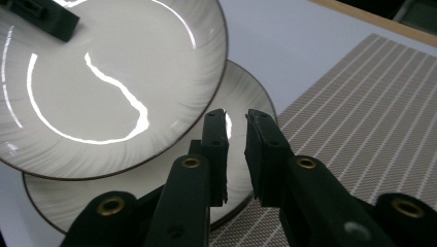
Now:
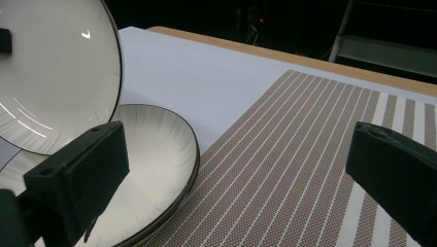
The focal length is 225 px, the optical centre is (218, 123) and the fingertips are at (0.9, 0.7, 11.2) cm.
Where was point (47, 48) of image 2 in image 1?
out of view
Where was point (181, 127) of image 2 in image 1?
[259, 94]
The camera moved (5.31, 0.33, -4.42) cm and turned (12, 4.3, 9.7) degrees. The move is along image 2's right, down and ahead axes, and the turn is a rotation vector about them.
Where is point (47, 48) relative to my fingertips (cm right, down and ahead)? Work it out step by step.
Same point in image 1: out of view, so can't triangulate
Depth by eye ≈ 21.8 cm
Right of the camera = (x − centre x) × depth ÷ focal length = (47 − 218) × 21.8 ÷ 225 = -16.6 cm
Down from the camera = (y − centre y) × depth ÷ focal length = (48 − 123) × 21.8 ÷ 225 = -7.3 cm
Offset = (right, down, depth) − fingertips = (-16.6, -7.3, 21.8) − (0.9, 0.7, 11.2) = (-17.5, -8.0, 10.6) cm
Between the fingers? no
